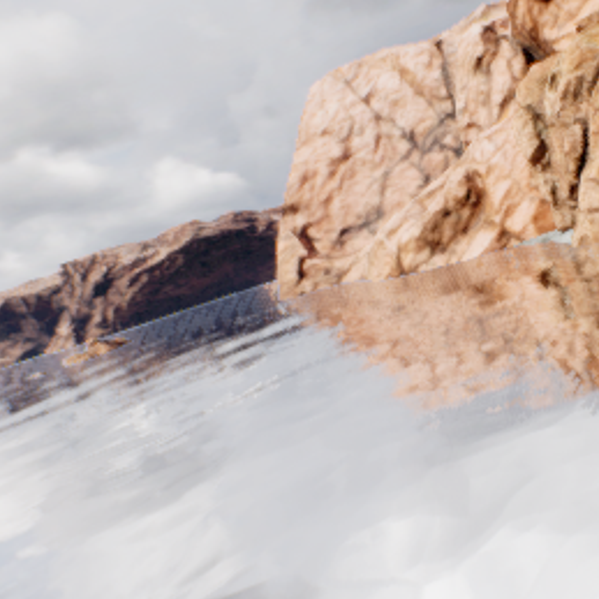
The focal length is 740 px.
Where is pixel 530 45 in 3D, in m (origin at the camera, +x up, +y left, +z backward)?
(26.65, -24.01, -72.58)

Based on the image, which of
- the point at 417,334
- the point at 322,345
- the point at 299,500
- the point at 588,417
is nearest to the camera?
the point at 588,417

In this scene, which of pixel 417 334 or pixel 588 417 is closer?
pixel 588 417

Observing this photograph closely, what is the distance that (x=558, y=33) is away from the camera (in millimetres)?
66554

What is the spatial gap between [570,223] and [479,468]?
4226cm

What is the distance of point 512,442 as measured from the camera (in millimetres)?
18062

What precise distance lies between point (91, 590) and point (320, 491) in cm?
571

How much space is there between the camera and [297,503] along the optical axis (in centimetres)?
2009

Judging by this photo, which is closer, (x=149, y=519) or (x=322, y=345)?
(x=149, y=519)

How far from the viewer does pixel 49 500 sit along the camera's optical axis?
31.2 m

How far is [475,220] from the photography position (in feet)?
221

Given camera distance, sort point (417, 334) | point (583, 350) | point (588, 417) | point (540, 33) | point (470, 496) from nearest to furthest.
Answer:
point (470, 496), point (588, 417), point (583, 350), point (417, 334), point (540, 33)

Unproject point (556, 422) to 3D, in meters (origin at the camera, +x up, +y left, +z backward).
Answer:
(-3.15, -6.59, -18.22)

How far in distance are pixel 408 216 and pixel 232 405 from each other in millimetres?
41651

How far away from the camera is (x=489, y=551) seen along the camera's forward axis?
43.9 ft

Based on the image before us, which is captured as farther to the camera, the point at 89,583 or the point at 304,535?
the point at 89,583

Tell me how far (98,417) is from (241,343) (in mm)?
15078

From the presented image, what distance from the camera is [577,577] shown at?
1143 centimetres

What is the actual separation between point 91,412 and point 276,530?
35090 millimetres

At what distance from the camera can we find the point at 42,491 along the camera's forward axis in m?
33.3

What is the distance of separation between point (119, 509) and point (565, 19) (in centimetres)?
6116

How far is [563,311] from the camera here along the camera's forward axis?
99.7 ft

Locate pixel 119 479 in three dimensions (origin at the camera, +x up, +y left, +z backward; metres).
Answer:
(-6.57, 6.24, -30.27)
